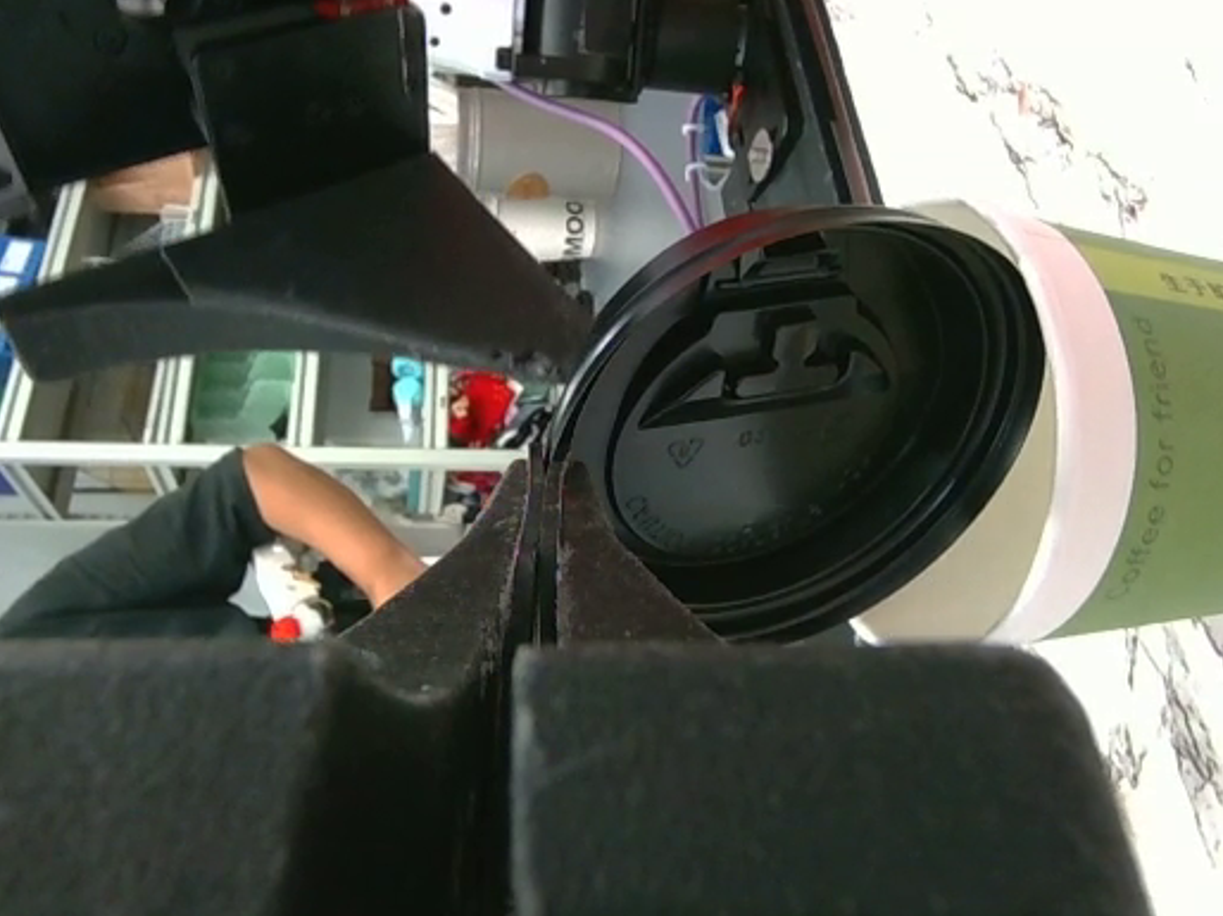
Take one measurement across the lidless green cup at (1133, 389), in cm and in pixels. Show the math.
Physical size ≈ 7.0 cm
Edges: (1099, 630), (1154, 250)
Size in the image = √((1154 − 1099)² + (630 − 250)²) = 384 px
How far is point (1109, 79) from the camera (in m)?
0.277
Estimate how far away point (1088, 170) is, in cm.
28.5
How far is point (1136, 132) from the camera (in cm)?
26.6
